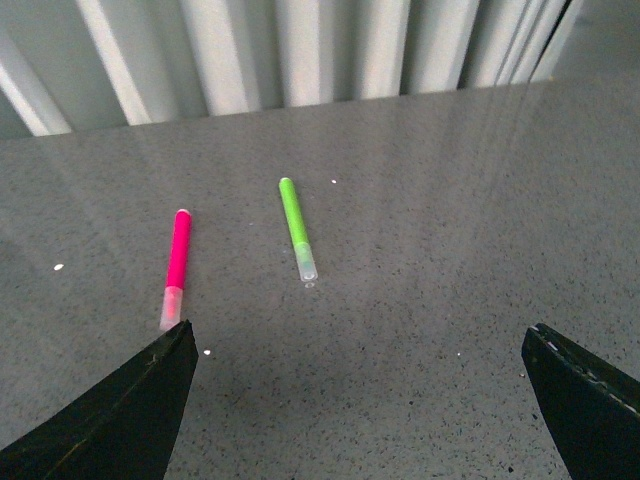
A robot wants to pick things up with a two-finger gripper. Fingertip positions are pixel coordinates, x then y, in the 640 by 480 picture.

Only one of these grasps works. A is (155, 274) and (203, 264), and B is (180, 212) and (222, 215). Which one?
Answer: A

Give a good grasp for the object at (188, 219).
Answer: [[160, 268], [199, 264]]

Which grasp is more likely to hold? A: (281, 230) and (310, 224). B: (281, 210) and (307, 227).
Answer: A

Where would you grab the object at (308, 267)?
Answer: [[278, 231], [314, 225]]

